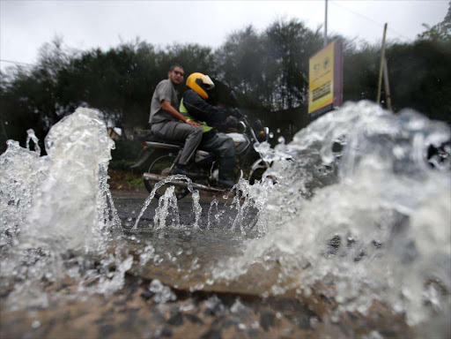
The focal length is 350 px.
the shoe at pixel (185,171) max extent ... 0.3 meters.
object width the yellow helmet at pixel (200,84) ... 0.2 meters.
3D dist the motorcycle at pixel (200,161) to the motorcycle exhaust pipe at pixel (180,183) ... 0.4 meters.
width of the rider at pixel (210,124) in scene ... 0.5 meters.
